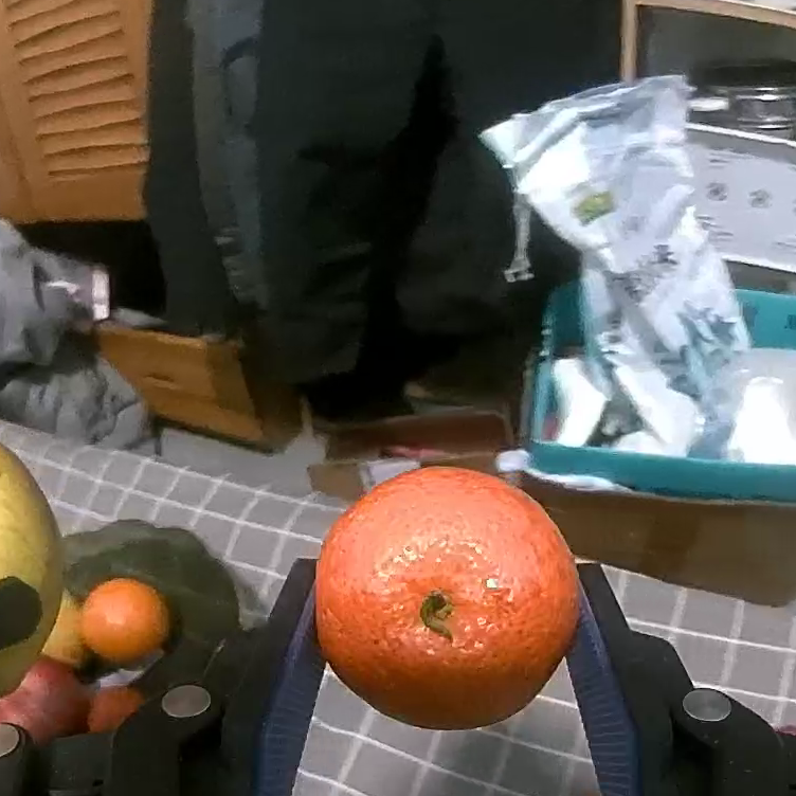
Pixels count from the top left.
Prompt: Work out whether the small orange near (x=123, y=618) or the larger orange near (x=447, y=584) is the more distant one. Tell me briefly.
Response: Farther: the small orange

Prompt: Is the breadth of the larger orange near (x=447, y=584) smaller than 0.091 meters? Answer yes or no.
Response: Yes

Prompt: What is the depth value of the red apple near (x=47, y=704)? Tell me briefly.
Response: Somewhere near 0.320 meters.

